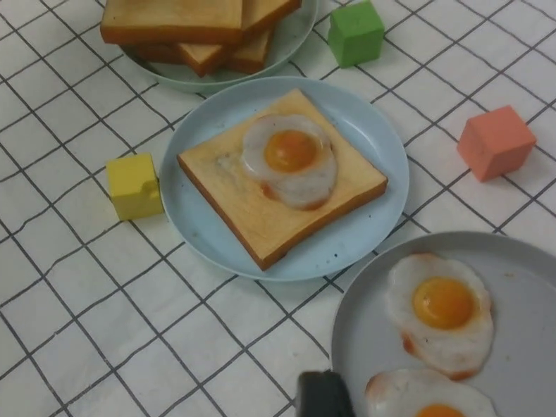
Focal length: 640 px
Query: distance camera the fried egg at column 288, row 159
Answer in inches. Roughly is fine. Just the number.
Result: 19
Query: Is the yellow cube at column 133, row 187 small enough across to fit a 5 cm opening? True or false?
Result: true
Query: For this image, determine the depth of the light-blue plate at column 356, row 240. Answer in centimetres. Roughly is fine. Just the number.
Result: 47
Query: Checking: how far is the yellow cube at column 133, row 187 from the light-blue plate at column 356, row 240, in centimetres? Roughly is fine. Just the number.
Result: 17
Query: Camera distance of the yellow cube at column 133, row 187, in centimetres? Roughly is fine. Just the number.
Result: 47
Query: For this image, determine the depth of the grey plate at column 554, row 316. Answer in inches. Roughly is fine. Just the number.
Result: 17
